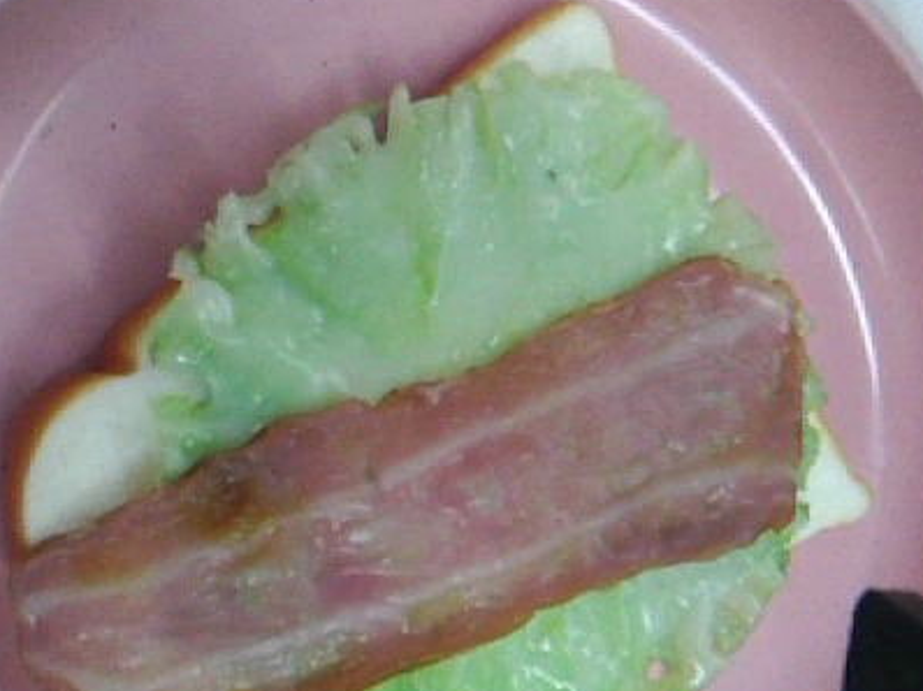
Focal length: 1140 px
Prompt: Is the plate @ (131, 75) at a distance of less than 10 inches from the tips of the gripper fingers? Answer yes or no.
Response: Yes

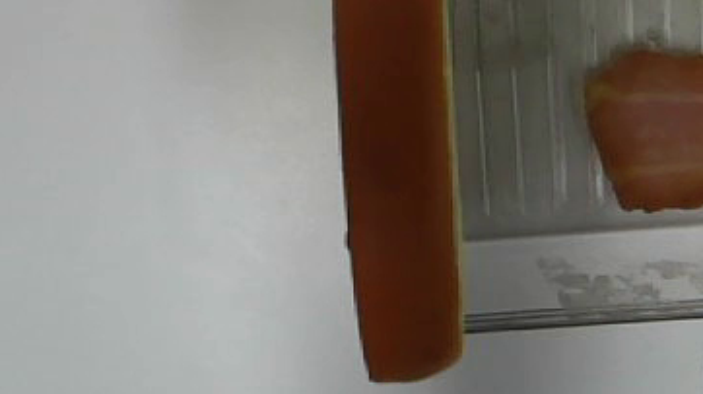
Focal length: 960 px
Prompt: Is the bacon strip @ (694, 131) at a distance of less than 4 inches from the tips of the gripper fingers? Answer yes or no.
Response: No

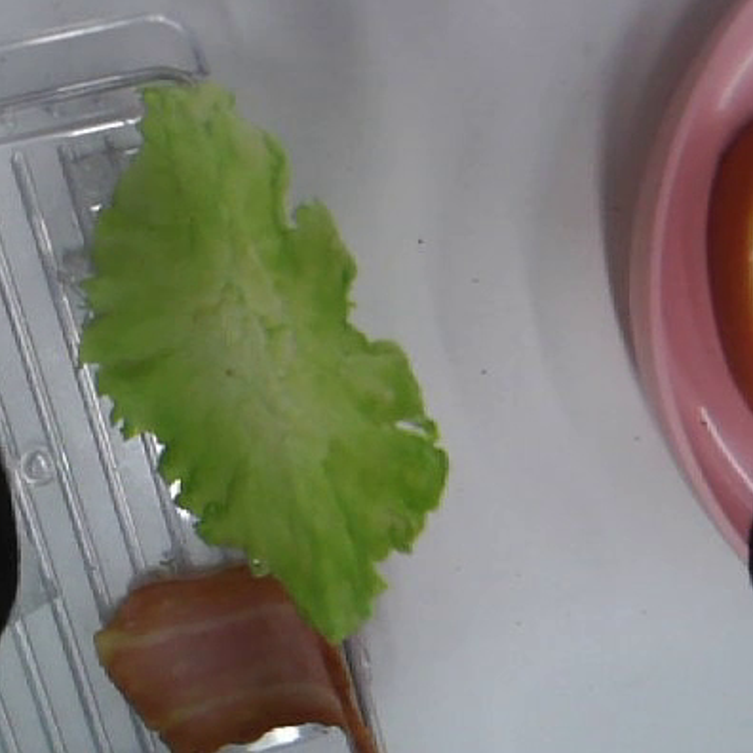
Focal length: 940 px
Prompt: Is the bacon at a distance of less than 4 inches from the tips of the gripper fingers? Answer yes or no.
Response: No

